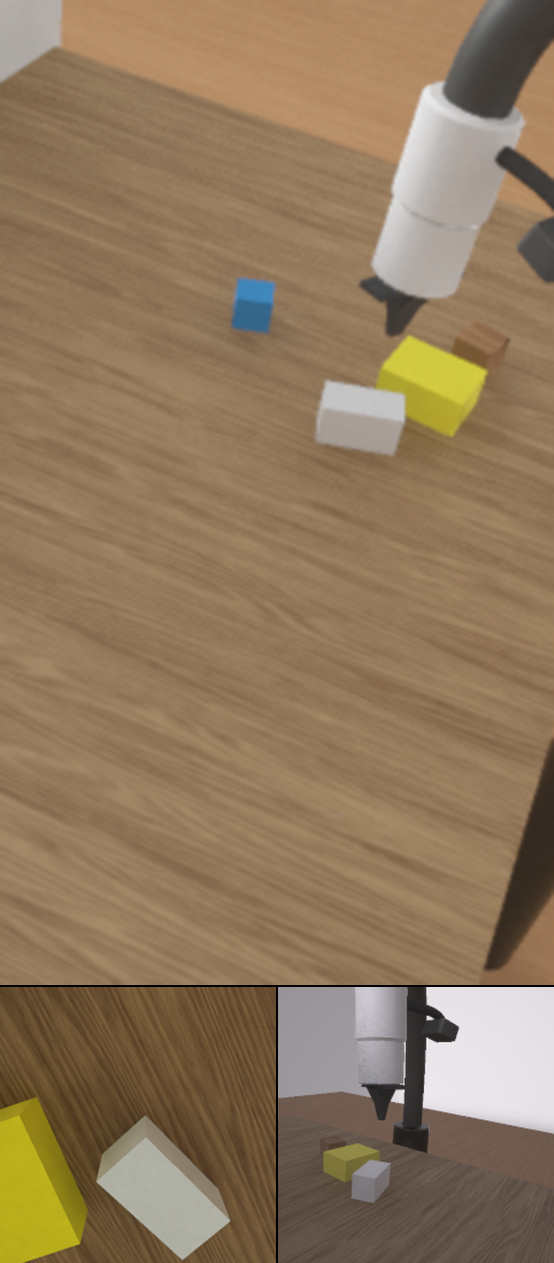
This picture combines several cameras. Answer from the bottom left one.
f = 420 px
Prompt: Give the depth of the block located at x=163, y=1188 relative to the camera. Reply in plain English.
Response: Around 8.1 inches.

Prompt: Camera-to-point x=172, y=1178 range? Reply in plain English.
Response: Estimated at 8.1 inches.

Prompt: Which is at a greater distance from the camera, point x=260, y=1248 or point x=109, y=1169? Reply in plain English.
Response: It would be point x=260, y=1248.

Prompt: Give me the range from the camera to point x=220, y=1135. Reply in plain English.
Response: Around 9.3 inches.

